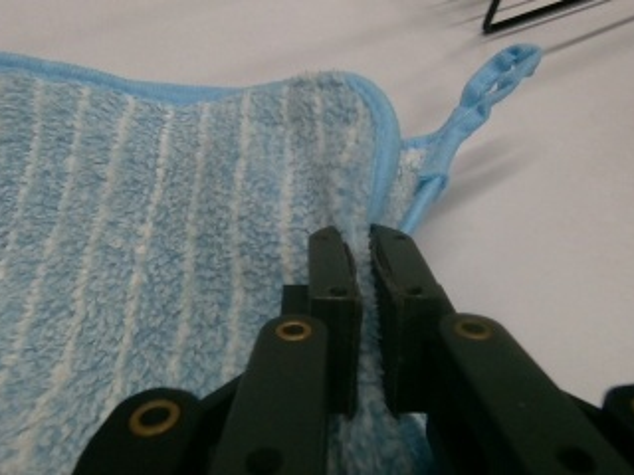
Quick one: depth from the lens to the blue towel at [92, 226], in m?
~0.119 meters.
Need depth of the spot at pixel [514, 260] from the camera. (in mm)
~155 millimeters.
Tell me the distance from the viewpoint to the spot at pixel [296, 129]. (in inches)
~5.4 inches.
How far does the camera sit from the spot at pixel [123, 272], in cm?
~11.3 centimeters.
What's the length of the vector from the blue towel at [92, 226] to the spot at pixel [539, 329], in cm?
~14.2 centimeters.
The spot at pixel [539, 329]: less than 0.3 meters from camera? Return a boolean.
True
